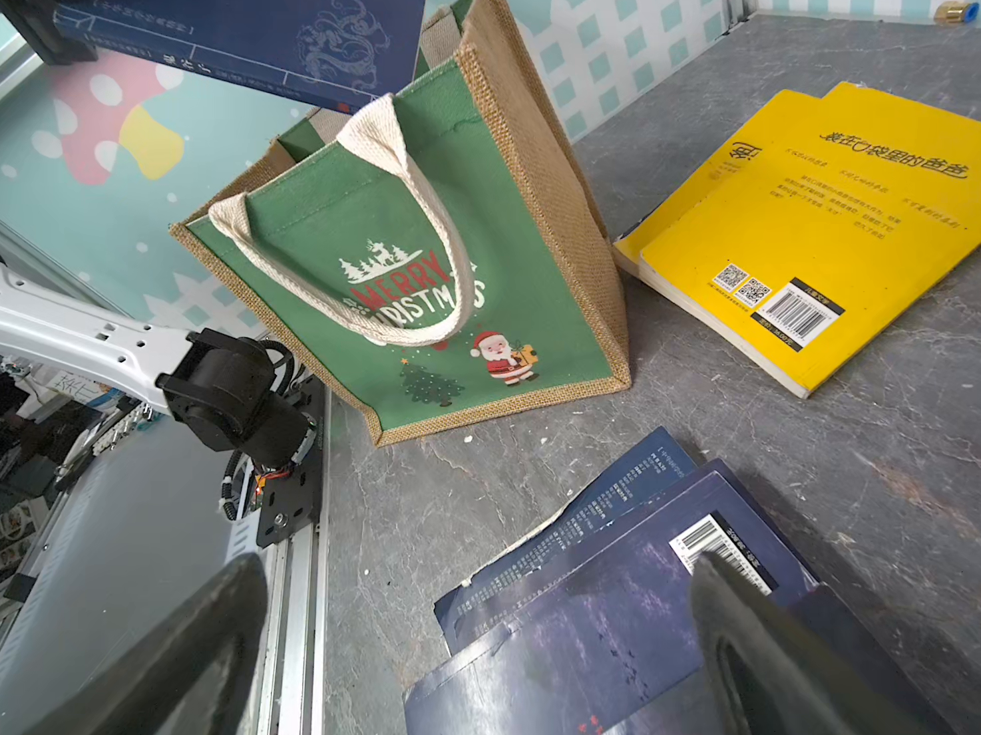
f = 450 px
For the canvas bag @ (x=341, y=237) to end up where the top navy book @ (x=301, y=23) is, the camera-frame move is 0.01m to the left, 0.11m up and 0.03m back.
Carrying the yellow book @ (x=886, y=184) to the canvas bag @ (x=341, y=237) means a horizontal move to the left in the frame.
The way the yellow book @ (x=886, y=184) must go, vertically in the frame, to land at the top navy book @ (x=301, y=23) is up.
